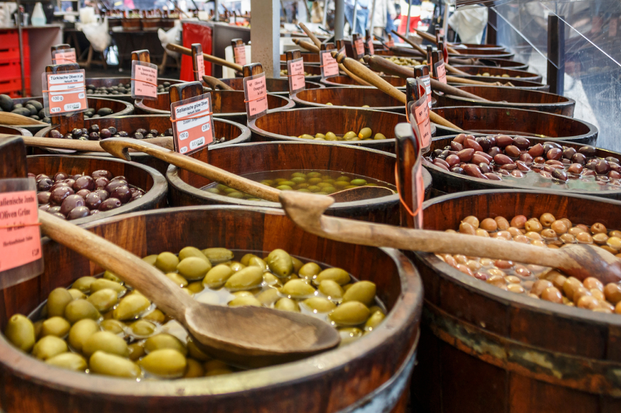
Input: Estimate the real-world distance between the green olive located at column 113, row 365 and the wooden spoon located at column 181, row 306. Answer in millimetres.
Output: 67
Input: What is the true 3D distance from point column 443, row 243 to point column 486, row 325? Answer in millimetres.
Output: 68
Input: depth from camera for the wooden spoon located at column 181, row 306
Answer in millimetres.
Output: 539
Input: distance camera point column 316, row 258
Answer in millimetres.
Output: 670
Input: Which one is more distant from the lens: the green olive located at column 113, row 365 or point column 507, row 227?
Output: point column 507, row 227
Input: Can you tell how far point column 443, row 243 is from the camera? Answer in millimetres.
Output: 564
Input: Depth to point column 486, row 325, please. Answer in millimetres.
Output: 538
